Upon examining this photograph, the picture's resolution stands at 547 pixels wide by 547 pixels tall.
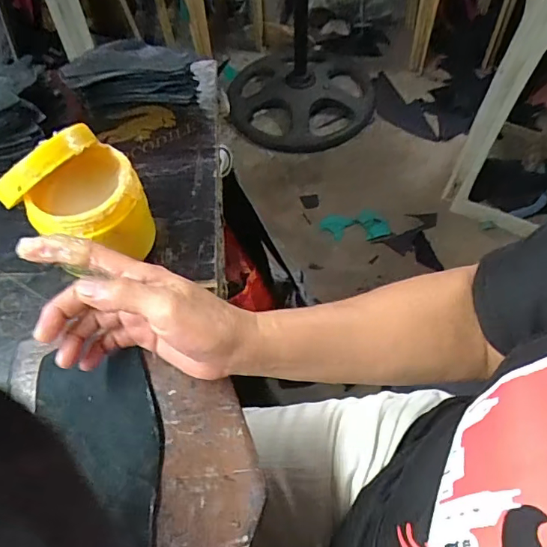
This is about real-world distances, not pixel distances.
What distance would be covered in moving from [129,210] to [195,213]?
3.89 inches

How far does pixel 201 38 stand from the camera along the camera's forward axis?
6.089 feet

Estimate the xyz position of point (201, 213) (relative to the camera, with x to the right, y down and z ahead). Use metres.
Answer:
(-0.072, -0.057, 0.508)

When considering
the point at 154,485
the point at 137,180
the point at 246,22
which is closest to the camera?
the point at 154,485

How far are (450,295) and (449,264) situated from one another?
1.008 metres

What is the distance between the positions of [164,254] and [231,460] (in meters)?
0.215

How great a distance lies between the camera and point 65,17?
5.455ft

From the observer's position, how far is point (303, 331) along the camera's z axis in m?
0.355

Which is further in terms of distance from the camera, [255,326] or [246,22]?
[246,22]

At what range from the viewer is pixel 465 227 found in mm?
1355

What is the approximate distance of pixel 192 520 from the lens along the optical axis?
32.9 cm

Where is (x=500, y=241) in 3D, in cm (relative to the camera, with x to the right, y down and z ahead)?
(59.1, -7.8, 134.6)

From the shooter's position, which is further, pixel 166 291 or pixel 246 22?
pixel 246 22

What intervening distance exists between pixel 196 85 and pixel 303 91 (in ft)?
3.647

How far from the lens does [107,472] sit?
341mm

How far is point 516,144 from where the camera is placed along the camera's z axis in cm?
139.8

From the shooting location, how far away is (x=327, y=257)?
133.0cm

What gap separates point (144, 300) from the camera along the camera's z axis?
0.310 metres

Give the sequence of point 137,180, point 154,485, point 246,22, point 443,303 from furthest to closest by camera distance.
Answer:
point 246,22, point 137,180, point 443,303, point 154,485

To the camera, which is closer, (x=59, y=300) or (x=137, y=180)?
(x=59, y=300)

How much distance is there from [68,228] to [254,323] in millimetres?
174

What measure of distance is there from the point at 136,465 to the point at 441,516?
0.204 metres

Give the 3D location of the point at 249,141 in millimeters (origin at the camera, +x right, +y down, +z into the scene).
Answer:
(-74, -398, 1594)
